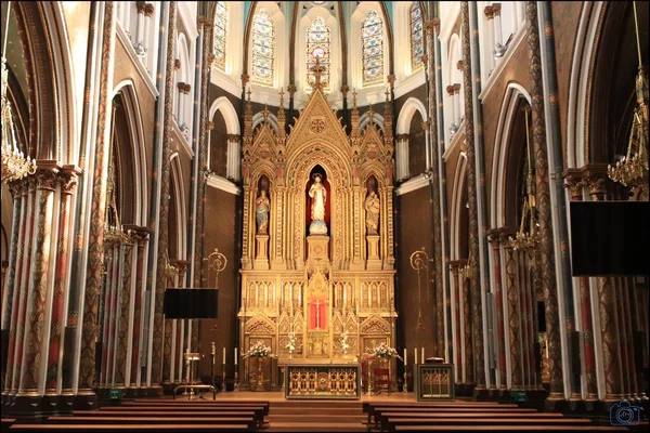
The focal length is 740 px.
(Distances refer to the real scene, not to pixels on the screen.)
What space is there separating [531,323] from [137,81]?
39.0 ft

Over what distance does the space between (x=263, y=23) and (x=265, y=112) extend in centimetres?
500

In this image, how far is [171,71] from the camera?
21938 millimetres

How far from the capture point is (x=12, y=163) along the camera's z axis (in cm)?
1204

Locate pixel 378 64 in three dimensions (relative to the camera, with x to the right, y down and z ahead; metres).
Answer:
(2.40, -6.81, 33.25)

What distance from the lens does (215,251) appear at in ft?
93.1

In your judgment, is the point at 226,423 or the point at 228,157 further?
the point at 228,157

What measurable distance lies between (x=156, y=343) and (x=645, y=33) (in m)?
14.2

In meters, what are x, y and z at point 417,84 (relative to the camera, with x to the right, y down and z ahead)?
(3.85, -5.46, 30.84)

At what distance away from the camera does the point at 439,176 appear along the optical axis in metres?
27.0

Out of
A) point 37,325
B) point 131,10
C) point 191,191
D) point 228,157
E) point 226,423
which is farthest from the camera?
point 228,157

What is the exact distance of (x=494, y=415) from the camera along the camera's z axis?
11188 mm

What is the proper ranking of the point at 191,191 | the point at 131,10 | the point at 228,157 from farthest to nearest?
1. the point at 228,157
2. the point at 191,191
3. the point at 131,10

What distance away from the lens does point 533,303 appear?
19.5 metres

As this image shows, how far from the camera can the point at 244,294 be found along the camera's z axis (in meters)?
29.1

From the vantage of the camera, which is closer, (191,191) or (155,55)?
(155,55)

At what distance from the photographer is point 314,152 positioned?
102ft

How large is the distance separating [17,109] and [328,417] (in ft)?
33.7

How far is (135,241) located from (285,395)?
18.8 feet

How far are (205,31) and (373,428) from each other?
18.5 metres

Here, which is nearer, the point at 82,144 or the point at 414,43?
the point at 82,144

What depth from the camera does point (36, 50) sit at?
1370cm

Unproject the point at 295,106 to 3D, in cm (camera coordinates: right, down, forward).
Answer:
(-132, -489, 3303)
